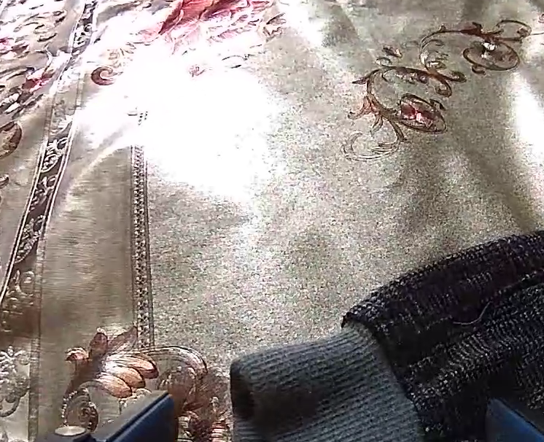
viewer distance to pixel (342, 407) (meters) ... 0.132
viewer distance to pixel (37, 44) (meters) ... 0.361
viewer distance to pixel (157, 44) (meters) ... 0.323
